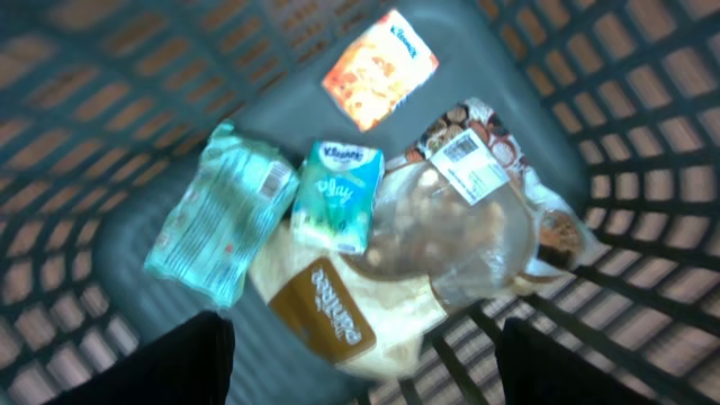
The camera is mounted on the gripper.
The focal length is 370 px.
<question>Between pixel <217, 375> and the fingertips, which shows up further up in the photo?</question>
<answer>the fingertips</answer>
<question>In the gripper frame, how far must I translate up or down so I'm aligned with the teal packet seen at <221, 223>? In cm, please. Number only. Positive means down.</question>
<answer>5.7</answer>
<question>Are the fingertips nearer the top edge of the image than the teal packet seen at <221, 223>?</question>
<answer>no</answer>
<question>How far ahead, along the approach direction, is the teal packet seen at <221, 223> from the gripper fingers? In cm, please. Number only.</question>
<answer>16.0</answer>
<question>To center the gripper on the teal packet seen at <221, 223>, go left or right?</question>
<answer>left</answer>
